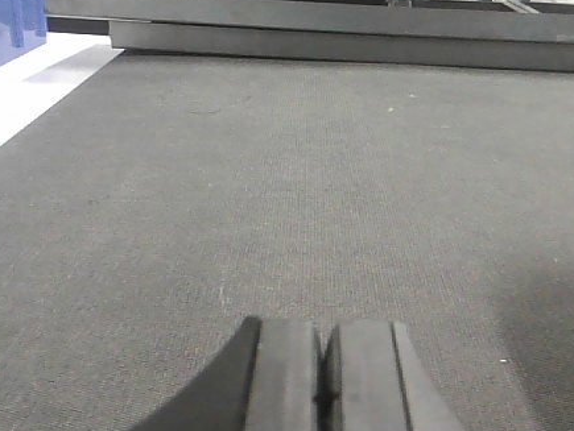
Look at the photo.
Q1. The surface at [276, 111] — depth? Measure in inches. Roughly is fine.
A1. Around 29 inches

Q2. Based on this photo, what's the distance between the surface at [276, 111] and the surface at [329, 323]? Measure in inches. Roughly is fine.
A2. Around 16 inches

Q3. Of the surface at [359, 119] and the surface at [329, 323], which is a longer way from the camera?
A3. The surface at [359, 119]

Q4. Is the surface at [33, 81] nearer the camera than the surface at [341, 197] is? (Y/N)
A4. N

